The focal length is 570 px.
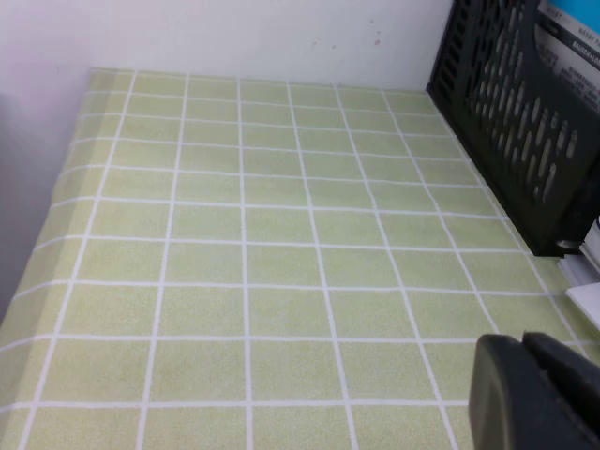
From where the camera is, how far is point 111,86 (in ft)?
1.487

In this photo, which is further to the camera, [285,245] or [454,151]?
[454,151]

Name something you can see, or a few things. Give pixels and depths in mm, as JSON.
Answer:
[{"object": "holder", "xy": [525, 123], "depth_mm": 381}]

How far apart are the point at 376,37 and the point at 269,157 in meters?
0.163

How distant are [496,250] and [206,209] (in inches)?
7.29

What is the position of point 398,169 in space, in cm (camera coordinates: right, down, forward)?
(7.7, -4.7, 42.0)

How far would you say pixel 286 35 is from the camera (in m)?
0.477

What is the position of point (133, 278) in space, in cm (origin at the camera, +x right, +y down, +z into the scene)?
(-8.5, 2.4, 30.2)

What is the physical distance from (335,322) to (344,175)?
0.453 ft

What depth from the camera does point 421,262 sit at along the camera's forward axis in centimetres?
34.5

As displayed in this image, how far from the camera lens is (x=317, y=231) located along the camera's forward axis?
13.90 inches

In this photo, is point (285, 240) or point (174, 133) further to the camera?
point (174, 133)

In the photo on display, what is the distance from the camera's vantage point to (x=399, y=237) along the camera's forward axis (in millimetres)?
360

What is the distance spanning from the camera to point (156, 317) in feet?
0.935

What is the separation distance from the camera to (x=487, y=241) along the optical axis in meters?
0.369

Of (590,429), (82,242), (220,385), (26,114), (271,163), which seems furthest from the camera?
(26,114)

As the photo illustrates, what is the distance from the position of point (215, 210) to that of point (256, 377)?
0.125m

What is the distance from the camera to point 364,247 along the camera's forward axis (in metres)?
0.348
